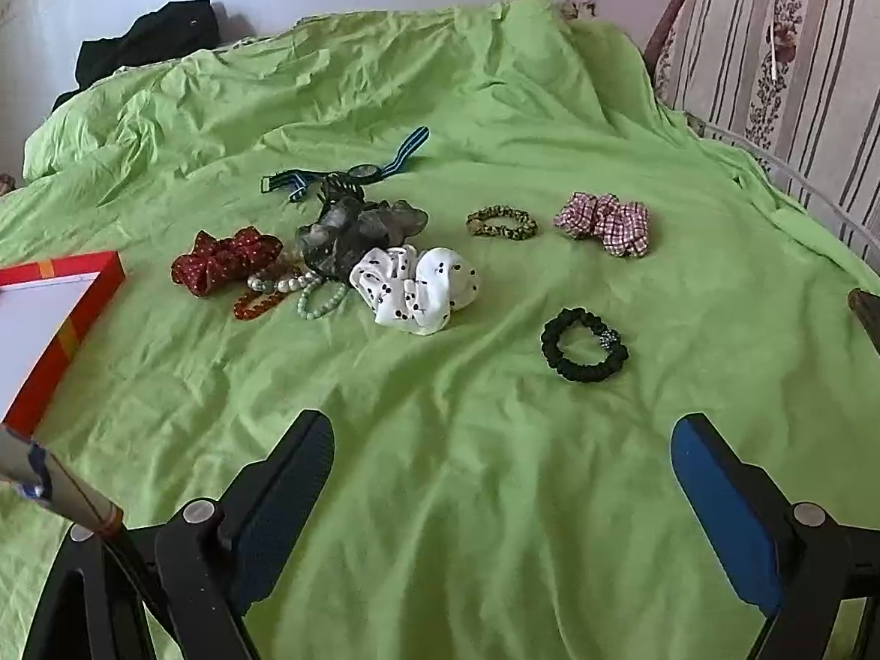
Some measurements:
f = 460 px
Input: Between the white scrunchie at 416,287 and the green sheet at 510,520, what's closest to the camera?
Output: green sheet
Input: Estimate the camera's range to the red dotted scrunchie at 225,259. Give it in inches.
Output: 13.0
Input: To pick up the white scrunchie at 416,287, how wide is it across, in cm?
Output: 6.4
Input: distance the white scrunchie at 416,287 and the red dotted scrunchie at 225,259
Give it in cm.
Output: 18.0
